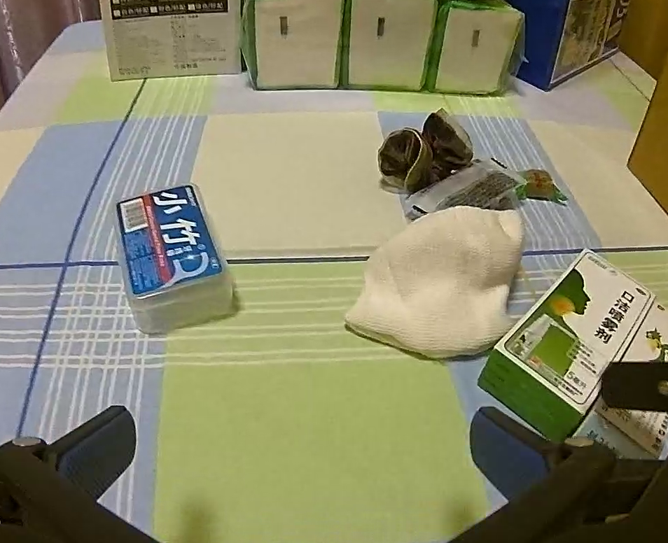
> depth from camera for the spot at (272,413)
Around 24.0 centimetres.
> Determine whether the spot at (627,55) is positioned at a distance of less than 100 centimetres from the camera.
Yes.
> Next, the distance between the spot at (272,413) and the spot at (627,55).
Around 81.6 centimetres.
